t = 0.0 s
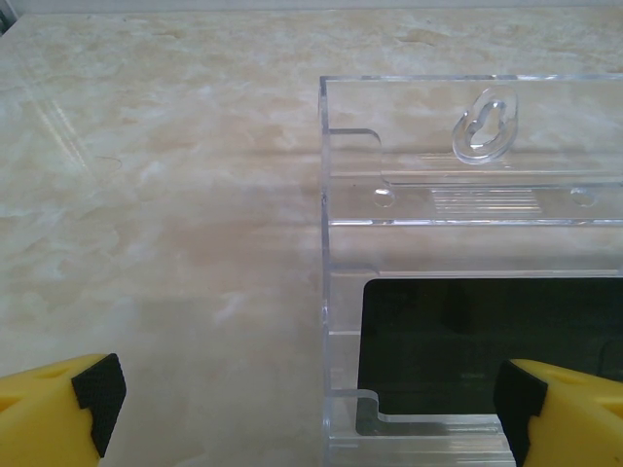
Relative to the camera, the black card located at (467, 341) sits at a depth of 4.1 inches.
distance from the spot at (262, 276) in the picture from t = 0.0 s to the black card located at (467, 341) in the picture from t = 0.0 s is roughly 4.0 inches
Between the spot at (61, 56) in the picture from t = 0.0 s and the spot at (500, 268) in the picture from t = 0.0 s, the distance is 14.2 inches.
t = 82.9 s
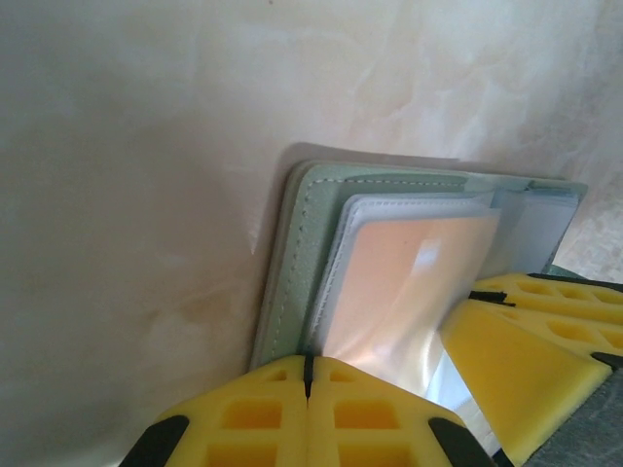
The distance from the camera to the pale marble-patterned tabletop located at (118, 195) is 2.2 inches.
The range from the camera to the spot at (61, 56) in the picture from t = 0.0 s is 12.3 inches.
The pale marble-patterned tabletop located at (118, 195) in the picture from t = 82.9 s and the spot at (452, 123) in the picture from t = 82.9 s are 3.1 inches apart.
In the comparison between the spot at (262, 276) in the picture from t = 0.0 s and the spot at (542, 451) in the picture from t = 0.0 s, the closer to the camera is the spot at (542, 451) in the picture from t = 0.0 s.
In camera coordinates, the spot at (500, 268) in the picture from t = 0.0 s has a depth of 7.1 inches.
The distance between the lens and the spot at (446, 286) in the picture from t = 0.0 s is 3.8 inches.
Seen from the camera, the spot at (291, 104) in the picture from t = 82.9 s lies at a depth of 2.6 inches.
